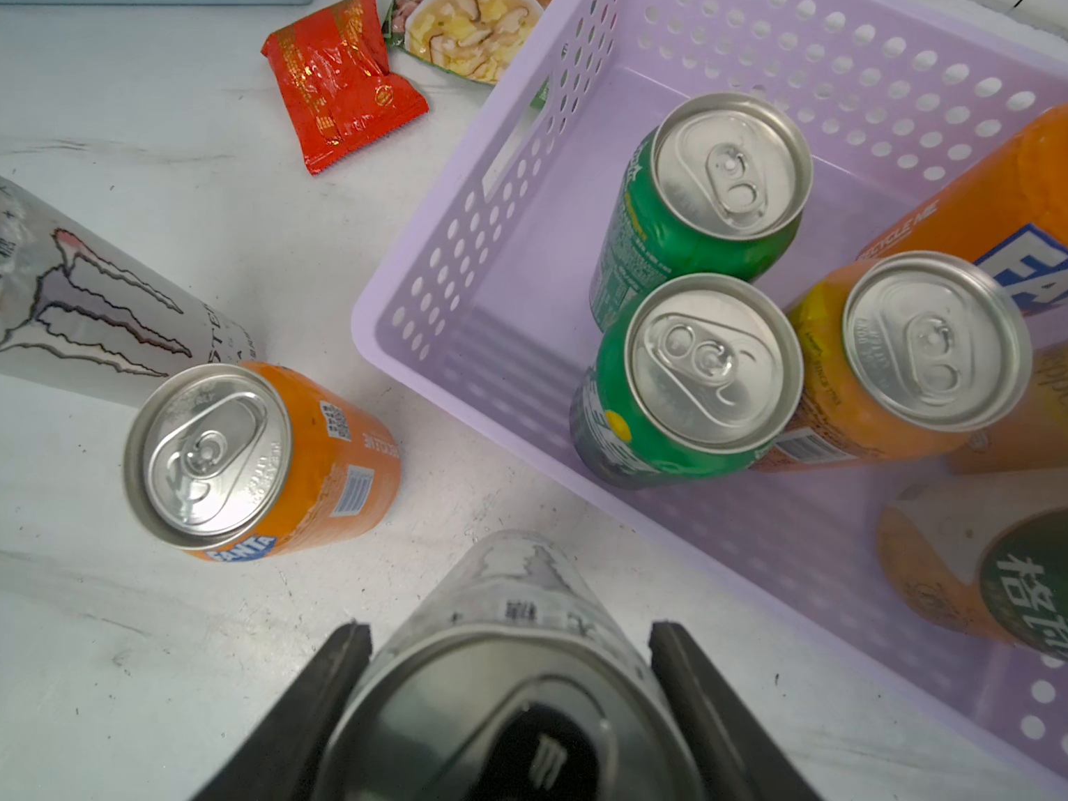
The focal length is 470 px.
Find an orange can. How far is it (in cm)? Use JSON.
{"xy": [260, 468], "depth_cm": 14.8}
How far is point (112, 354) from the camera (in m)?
0.177
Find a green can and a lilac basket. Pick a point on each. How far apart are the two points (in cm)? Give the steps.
Green can: pixel (716, 186), depth ≈ 16.3 cm
Lilac basket: pixel (906, 93), depth ≈ 23.7 cm
Gap across the image ≈ 14.9 cm
Depth gap = 23.7 - 16.3 = 7.4 cm
Straight-line distance = sqrt(gap across the image^2 + depth gap^2) = sqrt(14.9^2 + 7.4^2) = 16.6 cm
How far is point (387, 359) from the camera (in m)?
0.188
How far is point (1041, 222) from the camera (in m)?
0.168
